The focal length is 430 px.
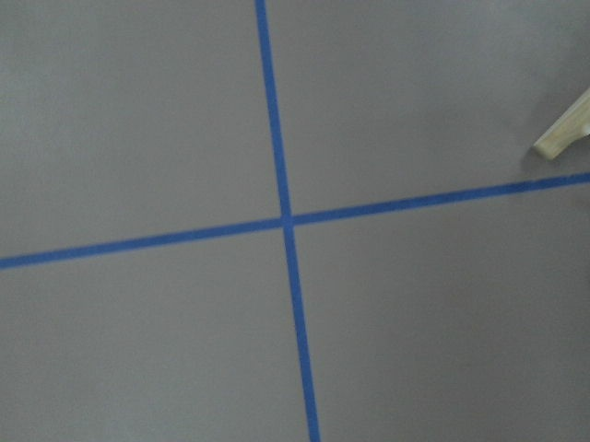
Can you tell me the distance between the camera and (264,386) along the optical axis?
39.3 cm

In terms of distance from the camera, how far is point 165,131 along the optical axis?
1.326 ft

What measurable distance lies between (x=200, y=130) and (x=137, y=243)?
0.121 m

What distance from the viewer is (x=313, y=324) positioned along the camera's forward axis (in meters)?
0.396

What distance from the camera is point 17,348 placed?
0.394 meters

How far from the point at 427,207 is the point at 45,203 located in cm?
35.7

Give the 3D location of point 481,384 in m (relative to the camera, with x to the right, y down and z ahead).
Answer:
(0.171, 0.148, 0.394)

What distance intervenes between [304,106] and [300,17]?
0.085 meters

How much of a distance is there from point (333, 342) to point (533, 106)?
292 millimetres

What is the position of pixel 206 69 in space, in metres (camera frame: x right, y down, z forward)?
(-0.084, -0.146, 0.406)

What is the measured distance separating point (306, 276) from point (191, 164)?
15.1 centimetres

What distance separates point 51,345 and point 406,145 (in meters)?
0.379

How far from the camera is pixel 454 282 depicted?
1.306ft

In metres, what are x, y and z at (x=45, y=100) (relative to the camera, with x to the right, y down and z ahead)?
(-0.237, -0.117, 0.405)

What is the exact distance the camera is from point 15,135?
40.4 centimetres

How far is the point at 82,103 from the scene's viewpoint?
40.5cm

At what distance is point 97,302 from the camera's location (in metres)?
0.397

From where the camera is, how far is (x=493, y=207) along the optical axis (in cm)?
40.2
